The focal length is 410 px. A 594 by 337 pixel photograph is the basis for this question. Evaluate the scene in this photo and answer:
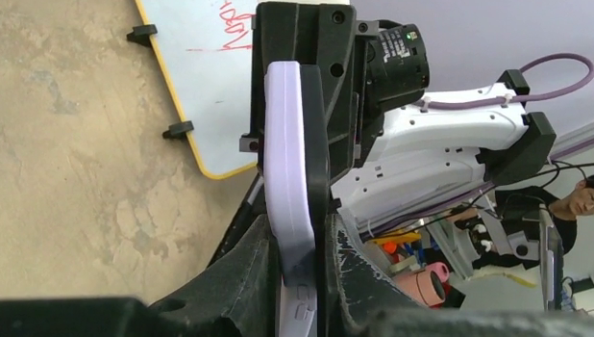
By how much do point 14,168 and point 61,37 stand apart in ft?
0.60

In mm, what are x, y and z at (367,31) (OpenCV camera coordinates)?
(44, -86, 253)

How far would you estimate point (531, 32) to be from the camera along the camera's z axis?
0.66 meters

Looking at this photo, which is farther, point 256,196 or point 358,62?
point 256,196

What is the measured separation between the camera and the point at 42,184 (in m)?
0.41

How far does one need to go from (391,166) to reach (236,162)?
20.7 cm

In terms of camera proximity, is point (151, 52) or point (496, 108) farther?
point (151, 52)

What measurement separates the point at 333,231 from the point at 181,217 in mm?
442

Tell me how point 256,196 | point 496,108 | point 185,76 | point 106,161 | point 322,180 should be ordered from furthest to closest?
point 256,196 → point 185,76 → point 106,161 → point 496,108 → point 322,180

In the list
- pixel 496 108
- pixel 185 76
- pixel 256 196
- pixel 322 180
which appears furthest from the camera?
pixel 256 196

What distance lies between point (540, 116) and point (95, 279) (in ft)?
1.60

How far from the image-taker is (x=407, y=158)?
51.1cm

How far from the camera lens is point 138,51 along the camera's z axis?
59.4cm

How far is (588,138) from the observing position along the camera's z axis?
70.2 centimetres

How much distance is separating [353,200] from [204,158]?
0.21 metres

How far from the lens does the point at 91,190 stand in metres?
0.45

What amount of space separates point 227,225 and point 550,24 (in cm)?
61.5

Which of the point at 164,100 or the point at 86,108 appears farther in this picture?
the point at 164,100

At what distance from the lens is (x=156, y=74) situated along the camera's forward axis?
0.60 m

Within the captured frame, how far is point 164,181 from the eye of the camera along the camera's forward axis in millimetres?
534

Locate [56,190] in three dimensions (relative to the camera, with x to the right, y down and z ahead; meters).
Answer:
(-0.231, 0.020, 0.414)

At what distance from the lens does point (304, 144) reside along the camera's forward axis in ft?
0.41

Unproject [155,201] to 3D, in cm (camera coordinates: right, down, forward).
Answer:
(-16.8, 3.9, 50.7)
